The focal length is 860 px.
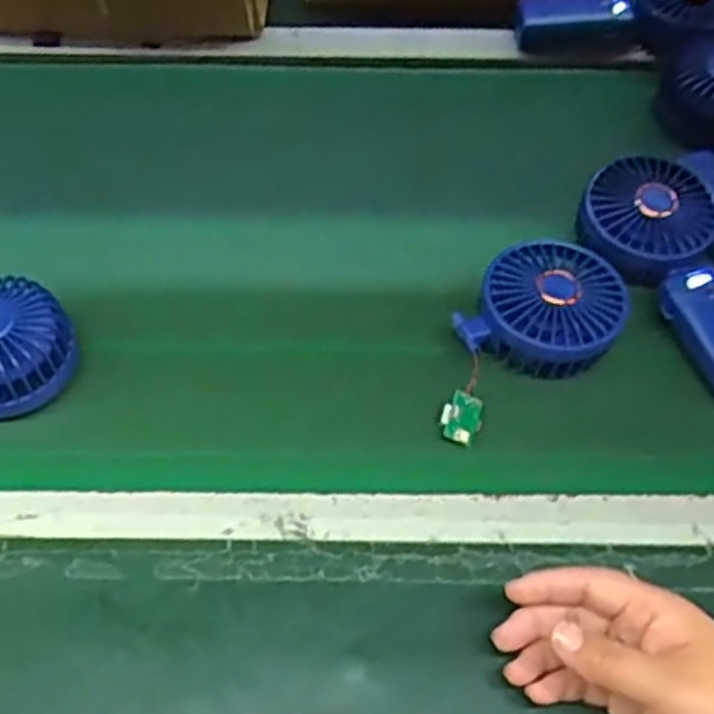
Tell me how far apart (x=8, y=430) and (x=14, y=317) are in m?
0.087

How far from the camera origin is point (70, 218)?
2.662ft

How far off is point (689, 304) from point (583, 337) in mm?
82

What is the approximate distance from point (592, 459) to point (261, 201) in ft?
1.363

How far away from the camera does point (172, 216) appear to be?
0.830m

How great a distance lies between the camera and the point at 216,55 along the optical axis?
726mm

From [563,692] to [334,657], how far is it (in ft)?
0.371

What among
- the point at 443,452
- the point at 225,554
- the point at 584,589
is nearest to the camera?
the point at 584,589

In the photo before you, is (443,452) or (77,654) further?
(443,452)

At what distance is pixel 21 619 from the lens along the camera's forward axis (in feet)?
1.391

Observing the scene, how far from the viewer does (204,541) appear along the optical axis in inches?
18.00

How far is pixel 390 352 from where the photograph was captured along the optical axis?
528 millimetres

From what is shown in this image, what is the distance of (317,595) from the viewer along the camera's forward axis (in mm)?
445

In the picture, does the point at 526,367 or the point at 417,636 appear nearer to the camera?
the point at 417,636

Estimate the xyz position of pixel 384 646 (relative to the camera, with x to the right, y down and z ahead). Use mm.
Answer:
(14, 149, 432)

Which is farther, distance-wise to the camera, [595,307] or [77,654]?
[595,307]

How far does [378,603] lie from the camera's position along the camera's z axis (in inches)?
17.49

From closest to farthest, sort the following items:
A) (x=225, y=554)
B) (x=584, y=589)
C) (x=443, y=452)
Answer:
1. (x=584, y=589)
2. (x=225, y=554)
3. (x=443, y=452)

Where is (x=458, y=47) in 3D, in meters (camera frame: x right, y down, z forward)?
(0.082, -0.253, 0.731)

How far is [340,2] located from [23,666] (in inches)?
22.90

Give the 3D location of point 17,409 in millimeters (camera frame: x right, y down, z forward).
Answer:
(-203, 31, 498)

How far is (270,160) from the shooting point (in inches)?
31.17

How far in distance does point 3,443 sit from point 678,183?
476mm
